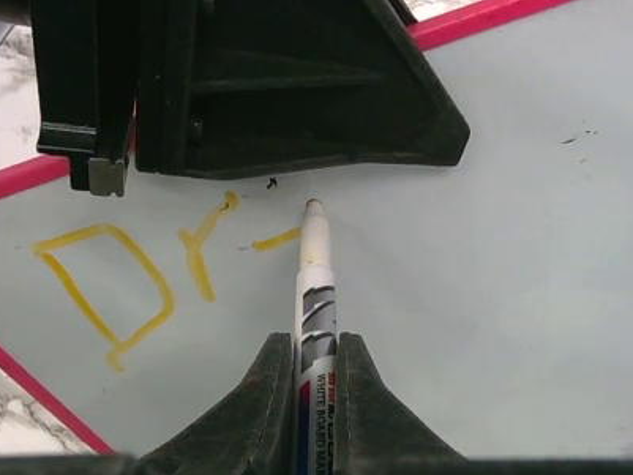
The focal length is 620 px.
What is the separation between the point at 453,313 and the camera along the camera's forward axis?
220 millimetres

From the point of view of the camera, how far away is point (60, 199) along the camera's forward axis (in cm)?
17.6

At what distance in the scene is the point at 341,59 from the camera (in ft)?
0.48

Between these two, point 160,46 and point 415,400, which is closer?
point 160,46

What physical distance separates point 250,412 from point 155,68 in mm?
71

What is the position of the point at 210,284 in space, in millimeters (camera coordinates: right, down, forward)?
(-34, 15, 200)

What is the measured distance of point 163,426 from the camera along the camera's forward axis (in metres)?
0.24

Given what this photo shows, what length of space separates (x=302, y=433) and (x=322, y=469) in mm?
10

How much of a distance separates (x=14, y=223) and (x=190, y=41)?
0.09 meters

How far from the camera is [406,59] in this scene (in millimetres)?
147

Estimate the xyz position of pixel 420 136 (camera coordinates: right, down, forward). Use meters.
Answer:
(0.028, -0.027, 0.164)

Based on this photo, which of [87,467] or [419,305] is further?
[419,305]

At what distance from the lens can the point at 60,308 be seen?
0.20 m

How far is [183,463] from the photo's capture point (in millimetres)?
75

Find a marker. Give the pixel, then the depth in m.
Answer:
(316,281), 0.153 m

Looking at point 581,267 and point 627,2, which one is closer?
point 627,2

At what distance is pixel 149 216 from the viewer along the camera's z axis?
182 millimetres

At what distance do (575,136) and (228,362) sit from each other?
138 mm
